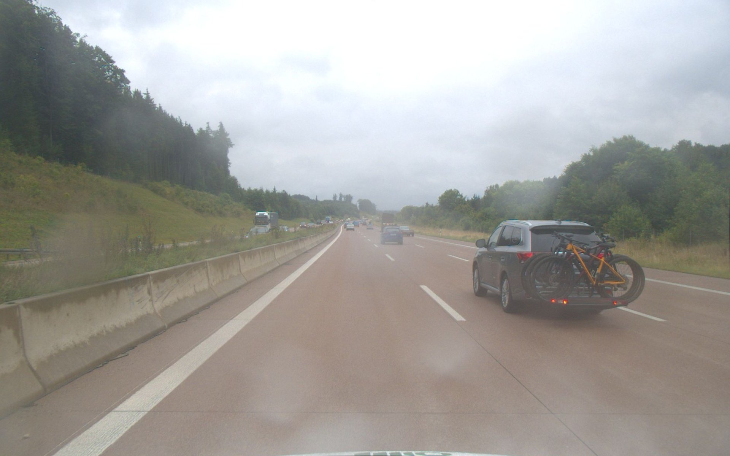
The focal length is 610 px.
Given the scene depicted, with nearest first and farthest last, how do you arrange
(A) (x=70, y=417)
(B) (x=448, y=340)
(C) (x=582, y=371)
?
(A) (x=70, y=417), (C) (x=582, y=371), (B) (x=448, y=340)

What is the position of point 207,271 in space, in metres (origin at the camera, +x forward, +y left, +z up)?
(12.27, 3.27, -0.90)

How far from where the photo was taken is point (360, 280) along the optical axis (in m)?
17.4

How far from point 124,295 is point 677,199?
65616 millimetres

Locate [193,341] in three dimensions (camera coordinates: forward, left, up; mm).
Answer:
(8086, 2337, -1471)

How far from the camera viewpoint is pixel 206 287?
12021 mm

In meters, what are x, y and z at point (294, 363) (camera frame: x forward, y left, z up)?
(6.87, 0.86, -1.48)

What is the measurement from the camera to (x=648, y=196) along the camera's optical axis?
234 ft

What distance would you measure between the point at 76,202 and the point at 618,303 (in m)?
77.1

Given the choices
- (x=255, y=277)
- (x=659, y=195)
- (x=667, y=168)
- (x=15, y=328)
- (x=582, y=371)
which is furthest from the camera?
(x=667, y=168)

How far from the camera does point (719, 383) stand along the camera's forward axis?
6.16m

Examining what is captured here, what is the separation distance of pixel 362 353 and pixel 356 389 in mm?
1597

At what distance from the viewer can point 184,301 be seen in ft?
34.5

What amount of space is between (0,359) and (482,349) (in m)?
5.21

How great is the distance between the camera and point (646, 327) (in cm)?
942

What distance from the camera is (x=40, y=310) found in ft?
19.0

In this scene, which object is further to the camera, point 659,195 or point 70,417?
point 659,195

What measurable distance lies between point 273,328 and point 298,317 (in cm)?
105

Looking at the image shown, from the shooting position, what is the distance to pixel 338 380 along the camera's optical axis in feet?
20.3

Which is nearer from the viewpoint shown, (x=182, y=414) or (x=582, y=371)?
(x=182, y=414)

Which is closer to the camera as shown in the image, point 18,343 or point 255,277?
point 18,343

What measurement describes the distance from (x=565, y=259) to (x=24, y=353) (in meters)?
6.90

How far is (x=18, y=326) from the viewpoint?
5.38m
